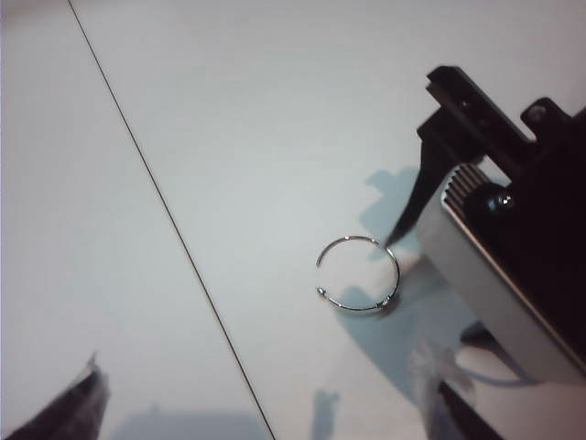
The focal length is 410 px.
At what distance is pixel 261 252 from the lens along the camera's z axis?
276mm

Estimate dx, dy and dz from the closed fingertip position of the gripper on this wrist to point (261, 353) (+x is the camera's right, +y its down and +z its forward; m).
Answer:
(-0.014, 0.040, 0.150)

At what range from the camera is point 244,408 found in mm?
231

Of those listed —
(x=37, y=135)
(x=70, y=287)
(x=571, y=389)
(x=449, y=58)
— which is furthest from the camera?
(x=449, y=58)

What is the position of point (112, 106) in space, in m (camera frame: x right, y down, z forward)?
(-0.155, -0.094, 0.344)

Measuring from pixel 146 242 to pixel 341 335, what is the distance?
14.4 cm

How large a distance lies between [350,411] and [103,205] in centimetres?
21.4

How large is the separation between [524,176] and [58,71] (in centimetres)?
38.7

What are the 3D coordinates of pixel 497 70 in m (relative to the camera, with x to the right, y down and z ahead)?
(0.164, -0.126, 0.349)

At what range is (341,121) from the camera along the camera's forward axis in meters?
0.328

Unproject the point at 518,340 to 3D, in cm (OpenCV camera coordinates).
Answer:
(6.1, 3.4, 11.8)

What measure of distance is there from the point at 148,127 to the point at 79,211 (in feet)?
0.275

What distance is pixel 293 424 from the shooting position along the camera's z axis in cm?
22.6

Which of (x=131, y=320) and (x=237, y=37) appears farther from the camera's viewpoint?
(x=237, y=37)

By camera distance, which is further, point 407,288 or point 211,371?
point 407,288

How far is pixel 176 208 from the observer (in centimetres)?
29.4

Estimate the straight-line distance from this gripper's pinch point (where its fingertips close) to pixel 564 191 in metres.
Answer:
0.101

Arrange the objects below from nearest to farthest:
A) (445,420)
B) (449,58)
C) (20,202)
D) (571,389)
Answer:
1. (445,420)
2. (571,389)
3. (20,202)
4. (449,58)

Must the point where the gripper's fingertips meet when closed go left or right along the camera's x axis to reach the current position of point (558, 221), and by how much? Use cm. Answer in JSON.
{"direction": "right", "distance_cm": 8.2}

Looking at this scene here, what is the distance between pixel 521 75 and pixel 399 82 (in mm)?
100

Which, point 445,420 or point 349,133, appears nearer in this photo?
point 445,420

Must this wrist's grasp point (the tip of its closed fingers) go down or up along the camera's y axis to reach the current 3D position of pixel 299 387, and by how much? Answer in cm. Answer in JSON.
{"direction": "down", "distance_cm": 5.6}

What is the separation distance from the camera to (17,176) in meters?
0.312

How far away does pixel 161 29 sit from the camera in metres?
0.388

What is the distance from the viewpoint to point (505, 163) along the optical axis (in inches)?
6.51

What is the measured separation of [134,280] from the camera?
0.269 m

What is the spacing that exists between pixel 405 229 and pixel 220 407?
5.62 inches
